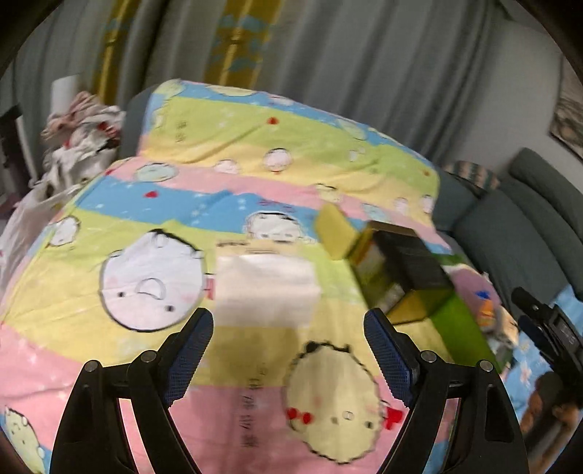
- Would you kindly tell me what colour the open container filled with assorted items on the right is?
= The open container on the right is green.
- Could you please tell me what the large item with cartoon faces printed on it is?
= A bedsheet
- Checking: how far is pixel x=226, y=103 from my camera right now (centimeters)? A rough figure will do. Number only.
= 48
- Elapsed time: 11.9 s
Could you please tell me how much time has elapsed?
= The elapsed time is 11.9 seconds.
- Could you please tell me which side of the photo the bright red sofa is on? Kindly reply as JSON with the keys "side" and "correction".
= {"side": "right", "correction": "The sofa is dark grey, not bright red."}
